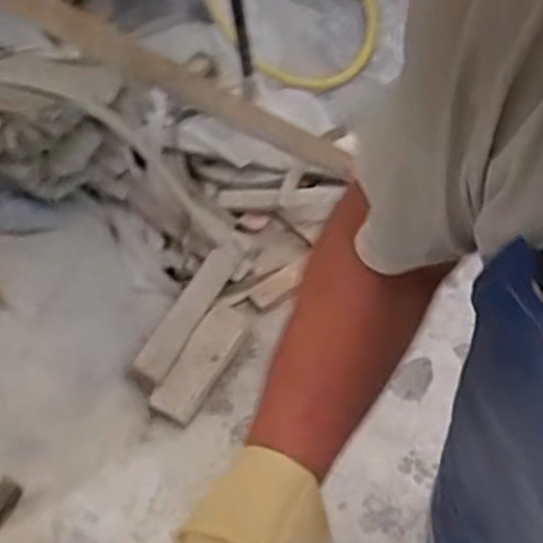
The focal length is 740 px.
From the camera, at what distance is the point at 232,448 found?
4.917 feet

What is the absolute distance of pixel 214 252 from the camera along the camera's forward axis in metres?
1.70

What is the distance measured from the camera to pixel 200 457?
148.3cm

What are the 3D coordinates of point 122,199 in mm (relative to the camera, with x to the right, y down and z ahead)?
(-346, -166, 1772)

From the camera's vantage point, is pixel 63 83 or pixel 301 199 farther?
pixel 301 199

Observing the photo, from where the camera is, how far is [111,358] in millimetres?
1594

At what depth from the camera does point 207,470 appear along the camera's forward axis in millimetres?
1462

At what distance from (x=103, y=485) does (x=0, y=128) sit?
2.351 ft

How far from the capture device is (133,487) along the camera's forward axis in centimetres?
144.4

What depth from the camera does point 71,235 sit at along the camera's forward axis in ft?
5.44

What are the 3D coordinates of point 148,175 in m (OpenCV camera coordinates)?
(-0.297, -0.231, 1.843)

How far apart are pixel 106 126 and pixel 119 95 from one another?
0.08m

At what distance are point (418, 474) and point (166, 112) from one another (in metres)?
1.07

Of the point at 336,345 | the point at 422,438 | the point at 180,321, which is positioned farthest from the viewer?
the point at 180,321

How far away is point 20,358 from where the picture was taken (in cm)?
150.5

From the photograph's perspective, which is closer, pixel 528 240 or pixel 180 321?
pixel 528 240

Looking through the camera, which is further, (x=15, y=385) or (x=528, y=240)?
(x=15, y=385)

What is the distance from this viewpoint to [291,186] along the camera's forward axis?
182.1cm

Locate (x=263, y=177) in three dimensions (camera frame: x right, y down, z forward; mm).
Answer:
(-19, -241, 1942)

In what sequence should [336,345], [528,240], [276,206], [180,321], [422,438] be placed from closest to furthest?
[528,240]
[336,345]
[422,438]
[180,321]
[276,206]

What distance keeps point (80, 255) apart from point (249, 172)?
1.672 ft

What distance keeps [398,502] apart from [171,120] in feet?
3.59

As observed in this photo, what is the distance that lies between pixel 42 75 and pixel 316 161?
643mm
